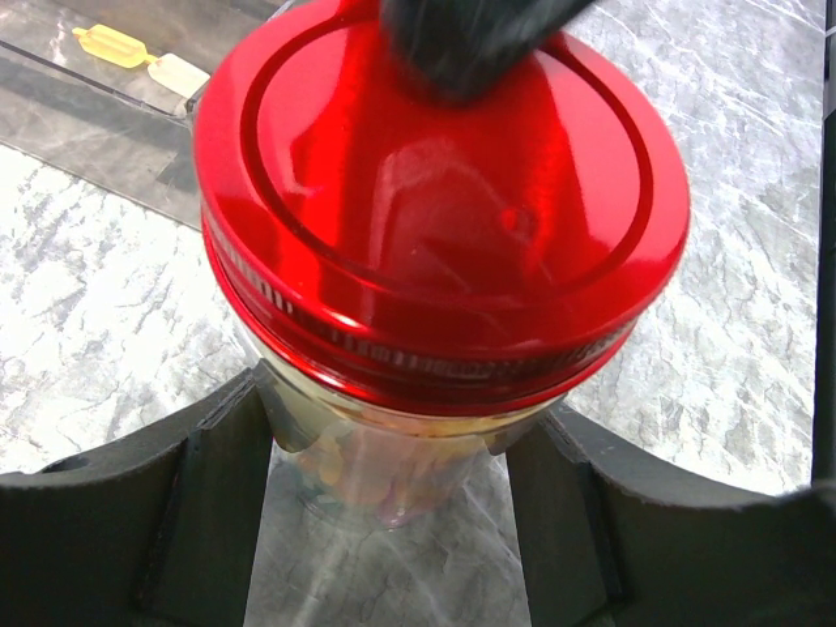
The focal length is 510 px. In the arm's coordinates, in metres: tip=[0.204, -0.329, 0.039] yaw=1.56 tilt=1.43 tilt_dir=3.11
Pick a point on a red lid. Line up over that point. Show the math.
Red lid: at (446, 260)
Going straight down, the gripper lands at: (395, 377)
Error right in the image: about -0.004 m
Error up in the image: about -0.027 m (as if seen from straight overhead; perspective puts the point's pixel above the landing spot)
Image right, in the arm's axes = (cos(yaw), sin(yaw)) = (cos(1.56), sin(1.56)) = (0.011, 1.000)
Image up, in the arm's axes = (-sin(yaw), cos(yaw)) = (-1.000, 0.011)
Move = error right * image right + error up * image up = -0.004 * (0.011, 1.000) + (-0.027) * (-1.000, 0.011) = (0.027, -0.004) m
Goal = tip + move = (0.204, -0.329) + (0.027, -0.004) = (0.231, -0.333) m
Distance to move = sqrt(0.027^2 + (-0.004)^2) = 0.027 m
Lined up before the move (within 0.02 m)? 0.027 >= 0.02, so no
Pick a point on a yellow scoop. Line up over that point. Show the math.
Yellow scoop: at (102, 42)
Going straight down, the gripper lands at: (395, 377)
Error right in the image: about -0.142 m
Error up in the image: about 0.169 m
Image right, in the arm's axes = (cos(yaw), sin(yaw)) = (cos(1.56), sin(1.56)) = (0.011, 1.000)
Image up, in the arm's axes = (-sin(yaw), cos(yaw)) = (-1.000, 0.011)
Move = error right * image right + error up * image up = -0.142 * (0.011, 1.000) + 0.169 * (-1.000, 0.011) = (-0.171, -0.140) m
Goal = tip + move = (0.204, -0.329) + (-0.171, -0.140) = (0.033, -0.469) m
Distance to move = sqrt((-0.171)^2 + (-0.140)^2) = 0.221 m
Lined up before the move (within 0.02 m)? 0.221 >= 0.02, so no
